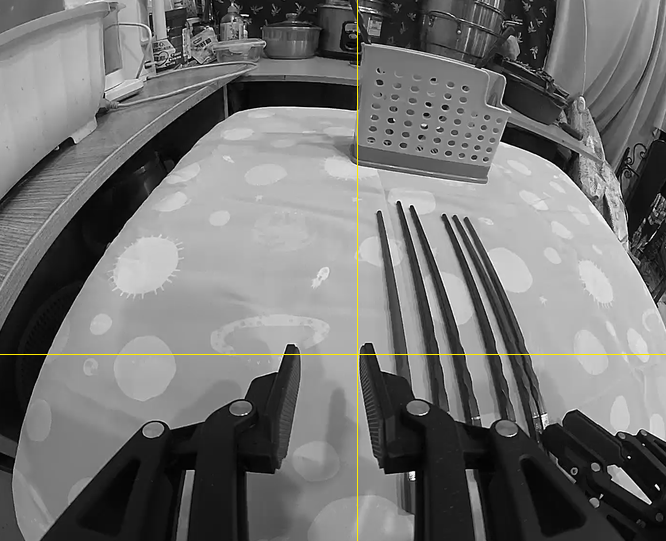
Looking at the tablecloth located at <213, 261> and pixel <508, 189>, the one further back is pixel <508, 189>.
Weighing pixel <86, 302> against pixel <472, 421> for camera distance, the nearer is pixel <472, 421>.
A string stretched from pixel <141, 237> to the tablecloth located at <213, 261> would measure 3.3 inches.
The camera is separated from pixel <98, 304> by 6.9 inches.
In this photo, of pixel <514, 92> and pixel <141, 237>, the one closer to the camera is pixel <141, 237>.
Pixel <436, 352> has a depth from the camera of 6.9 inches.
